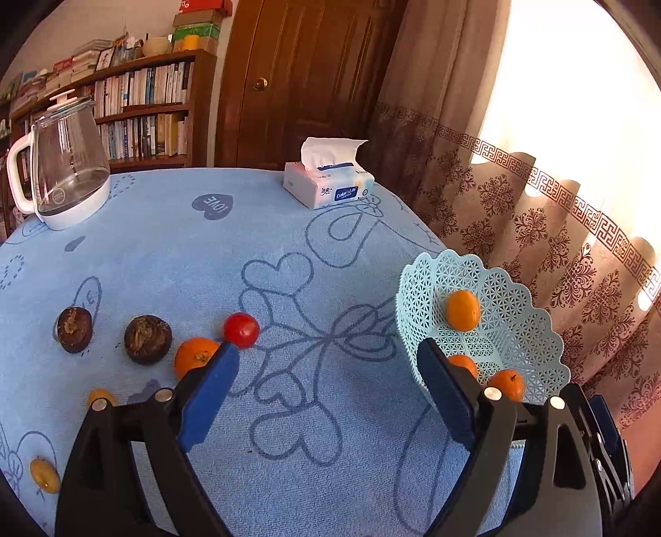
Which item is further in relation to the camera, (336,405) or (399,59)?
(399,59)

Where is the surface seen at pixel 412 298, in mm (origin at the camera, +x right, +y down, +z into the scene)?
(81, 25, 235)

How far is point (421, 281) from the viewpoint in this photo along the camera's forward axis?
0.246 meters

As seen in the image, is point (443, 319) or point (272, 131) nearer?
point (443, 319)

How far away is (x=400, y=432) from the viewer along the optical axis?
0.519 feet

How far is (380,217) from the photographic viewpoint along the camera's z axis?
15.56 inches

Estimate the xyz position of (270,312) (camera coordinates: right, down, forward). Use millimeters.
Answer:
(-51, 35, 219)

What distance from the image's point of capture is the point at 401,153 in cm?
92.0

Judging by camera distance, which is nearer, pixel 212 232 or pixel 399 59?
pixel 212 232

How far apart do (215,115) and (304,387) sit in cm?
136.1

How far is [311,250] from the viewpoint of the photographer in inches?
11.56

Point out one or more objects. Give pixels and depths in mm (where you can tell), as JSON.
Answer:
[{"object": "glass kettle", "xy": [62, 174]}, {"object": "tissue pack", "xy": [326, 186], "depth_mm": 356}, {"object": "basket", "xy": [516, 298], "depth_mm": 245}, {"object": "tomato", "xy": [242, 329], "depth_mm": 177}]

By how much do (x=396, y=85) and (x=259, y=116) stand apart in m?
0.692

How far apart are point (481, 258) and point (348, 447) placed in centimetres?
80.2

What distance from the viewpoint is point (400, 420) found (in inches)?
6.52

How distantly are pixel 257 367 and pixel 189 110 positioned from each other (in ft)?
3.766

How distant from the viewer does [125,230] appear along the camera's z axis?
0.808ft

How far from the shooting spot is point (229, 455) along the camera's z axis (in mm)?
124
